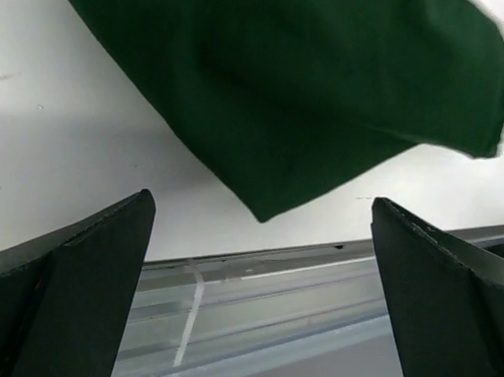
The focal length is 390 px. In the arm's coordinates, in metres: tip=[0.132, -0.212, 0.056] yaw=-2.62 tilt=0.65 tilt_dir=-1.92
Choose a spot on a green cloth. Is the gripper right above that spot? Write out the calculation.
Green cloth: pixel (294, 42)
Spot straight below the gripper: (223, 162)
Error right in the picture ≈ 0.034 m
Error up in the picture ≈ 0.051 m
Picture right, in the arm's axes = (cos(yaw), sin(yaw)) = (cos(-2.62), sin(-2.62)) = (-0.867, -0.498)
Picture up, in the arm's axes = (-sin(yaw), cos(yaw)) = (0.498, -0.867)
Move = error right * picture right + error up * picture up = 0.034 * (-0.867, -0.498) + 0.051 * (0.498, -0.867) = (-0.004, -0.061) m
Goal = tip + move = (0.132, -0.212) + (-0.004, -0.061) = (0.128, -0.273) m
Length of the move = sqrt((-0.004)^2 + (-0.061)^2) = 0.061 m
Lined up (within 0.02 m)? 0.061 >= 0.02, so no
